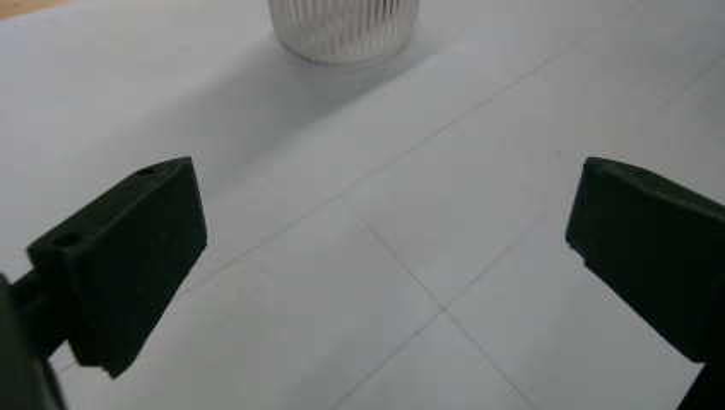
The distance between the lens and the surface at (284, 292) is 7.9 inches.
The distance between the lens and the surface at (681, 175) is 10.4 inches.
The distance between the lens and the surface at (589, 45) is 13.3 inches.
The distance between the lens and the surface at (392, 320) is 7.8 inches.
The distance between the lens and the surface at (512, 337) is 7.7 inches.
